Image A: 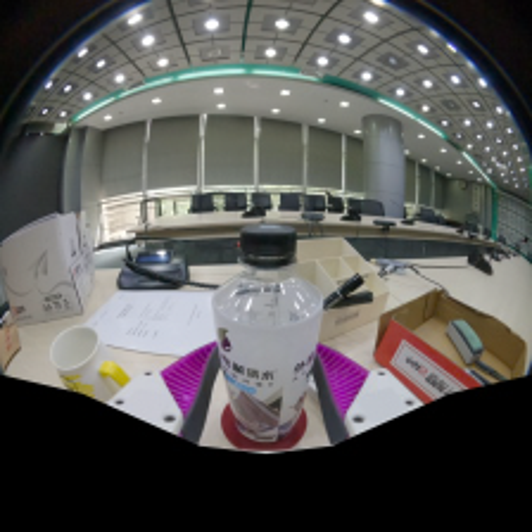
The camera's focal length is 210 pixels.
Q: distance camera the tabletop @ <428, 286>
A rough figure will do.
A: 0.48 m
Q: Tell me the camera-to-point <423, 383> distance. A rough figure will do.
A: 0.16 m
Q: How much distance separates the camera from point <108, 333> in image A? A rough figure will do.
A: 0.27 m
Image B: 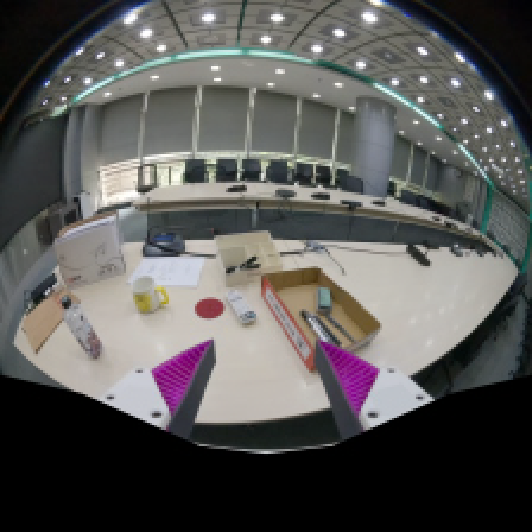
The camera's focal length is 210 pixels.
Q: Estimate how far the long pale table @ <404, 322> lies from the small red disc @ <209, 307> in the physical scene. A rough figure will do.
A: 0.67 m
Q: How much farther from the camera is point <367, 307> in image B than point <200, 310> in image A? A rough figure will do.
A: 0.29 m
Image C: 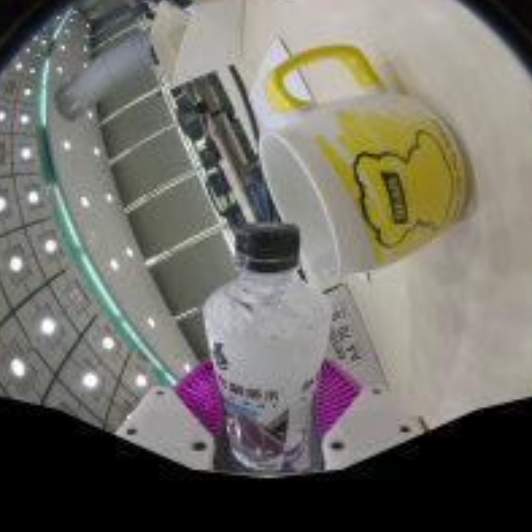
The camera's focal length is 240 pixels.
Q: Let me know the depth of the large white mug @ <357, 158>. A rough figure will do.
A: 0.07 m
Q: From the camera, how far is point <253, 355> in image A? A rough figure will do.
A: 0.10 m
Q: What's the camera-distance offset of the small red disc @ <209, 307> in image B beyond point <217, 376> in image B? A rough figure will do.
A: 0.19 m
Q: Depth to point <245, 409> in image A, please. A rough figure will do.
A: 0.12 m
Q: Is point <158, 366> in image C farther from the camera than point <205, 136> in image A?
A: no
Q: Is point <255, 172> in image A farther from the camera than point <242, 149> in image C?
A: yes
